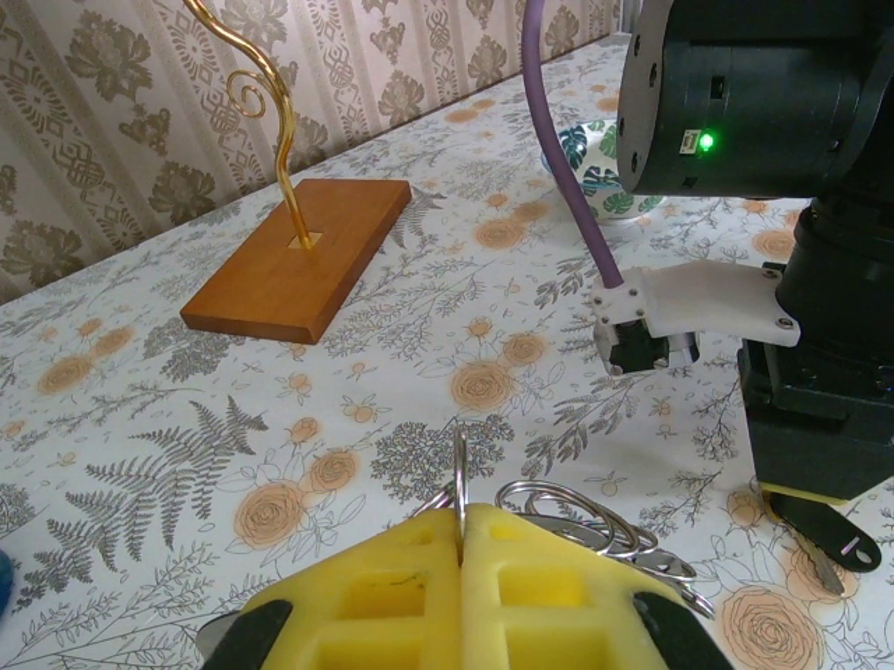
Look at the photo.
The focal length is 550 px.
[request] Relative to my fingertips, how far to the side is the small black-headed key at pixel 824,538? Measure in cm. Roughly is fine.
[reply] 17 right
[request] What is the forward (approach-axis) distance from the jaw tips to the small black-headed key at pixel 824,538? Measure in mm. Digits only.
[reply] 114
